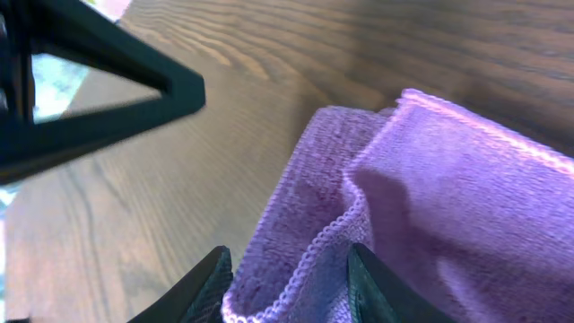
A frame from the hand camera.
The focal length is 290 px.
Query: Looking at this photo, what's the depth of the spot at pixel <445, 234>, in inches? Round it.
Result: 4 inches
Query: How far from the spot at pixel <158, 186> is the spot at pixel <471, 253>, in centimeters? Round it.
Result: 26 centimeters
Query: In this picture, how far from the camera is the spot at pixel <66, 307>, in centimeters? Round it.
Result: 31 centimeters
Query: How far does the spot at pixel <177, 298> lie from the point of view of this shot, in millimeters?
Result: 64 millimeters
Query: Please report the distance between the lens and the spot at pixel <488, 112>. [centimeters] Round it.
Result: 14 centimeters
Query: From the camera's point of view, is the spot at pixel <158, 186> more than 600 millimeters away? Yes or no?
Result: no
